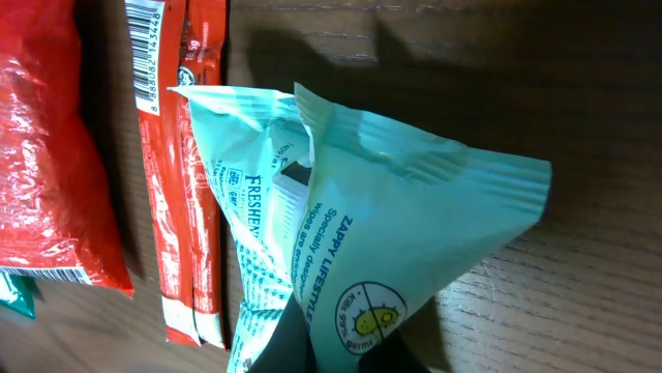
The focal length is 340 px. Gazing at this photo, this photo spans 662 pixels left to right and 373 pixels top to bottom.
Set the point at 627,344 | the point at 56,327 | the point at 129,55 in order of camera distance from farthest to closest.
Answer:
1. the point at 56,327
2. the point at 129,55
3. the point at 627,344

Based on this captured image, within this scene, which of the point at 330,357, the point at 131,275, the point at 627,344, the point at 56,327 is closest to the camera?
the point at 330,357

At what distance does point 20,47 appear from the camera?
0.307 ft

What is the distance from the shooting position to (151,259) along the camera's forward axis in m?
0.157

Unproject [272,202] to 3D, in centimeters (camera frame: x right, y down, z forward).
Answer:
(-1.3, 0.4, 7.9)

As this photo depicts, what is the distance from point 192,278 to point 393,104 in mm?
102

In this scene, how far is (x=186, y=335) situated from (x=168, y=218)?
66 mm

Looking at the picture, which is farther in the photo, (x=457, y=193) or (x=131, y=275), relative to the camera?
(x=131, y=275)

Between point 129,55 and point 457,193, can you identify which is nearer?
point 457,193

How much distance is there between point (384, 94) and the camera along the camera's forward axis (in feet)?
0.283

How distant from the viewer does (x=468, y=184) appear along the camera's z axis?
2.70 inches

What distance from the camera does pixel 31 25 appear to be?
9.3 cm

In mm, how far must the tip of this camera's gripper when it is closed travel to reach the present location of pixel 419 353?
44

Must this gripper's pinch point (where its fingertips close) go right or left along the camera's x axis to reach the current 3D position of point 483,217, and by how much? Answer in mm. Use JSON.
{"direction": "right", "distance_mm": 31}

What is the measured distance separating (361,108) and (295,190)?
3.1 centimetres

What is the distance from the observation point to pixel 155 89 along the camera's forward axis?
10.1cm

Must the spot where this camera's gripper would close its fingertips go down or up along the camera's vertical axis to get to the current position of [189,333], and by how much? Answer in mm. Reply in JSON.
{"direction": "down", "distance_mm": 33}

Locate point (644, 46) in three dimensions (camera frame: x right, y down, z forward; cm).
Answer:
(6.1, -2.6, 6.4)

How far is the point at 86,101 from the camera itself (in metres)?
0.132

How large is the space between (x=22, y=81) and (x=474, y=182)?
0.127 metres

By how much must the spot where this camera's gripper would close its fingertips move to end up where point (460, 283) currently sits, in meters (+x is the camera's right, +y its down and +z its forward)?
(0.039, -0.006, 0.003)

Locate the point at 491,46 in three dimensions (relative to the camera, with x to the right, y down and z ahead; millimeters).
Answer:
(36, -30, 73)

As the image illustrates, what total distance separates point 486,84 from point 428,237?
3.9 cm

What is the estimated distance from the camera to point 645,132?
0.068 meters

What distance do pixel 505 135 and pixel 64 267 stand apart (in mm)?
168

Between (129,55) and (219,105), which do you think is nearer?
(219,105)

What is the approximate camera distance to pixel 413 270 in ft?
0.210
